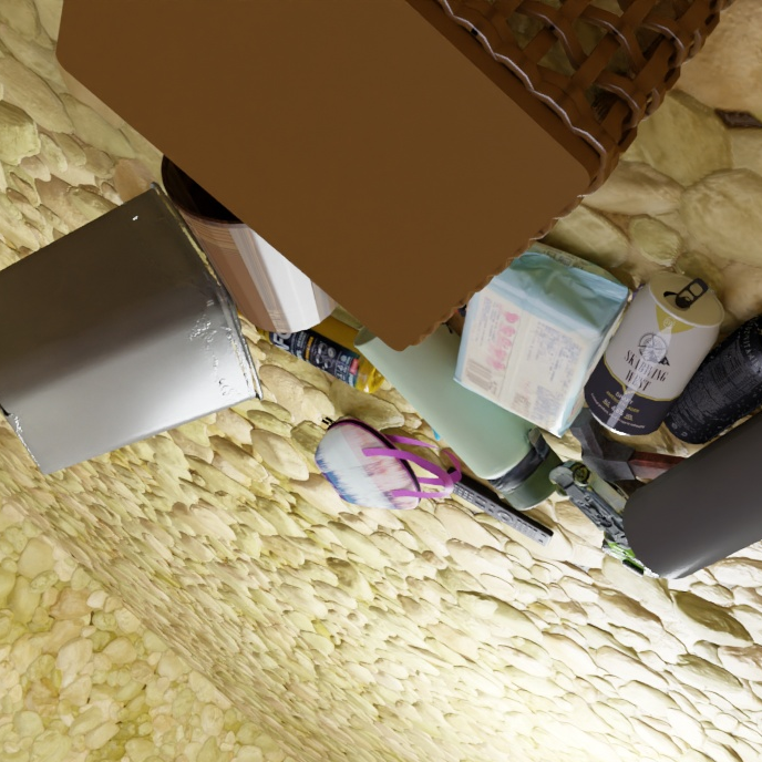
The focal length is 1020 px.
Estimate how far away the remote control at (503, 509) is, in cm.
112.4
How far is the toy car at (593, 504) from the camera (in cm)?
92.5
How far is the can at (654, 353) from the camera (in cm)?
73.3
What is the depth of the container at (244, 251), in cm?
85.1
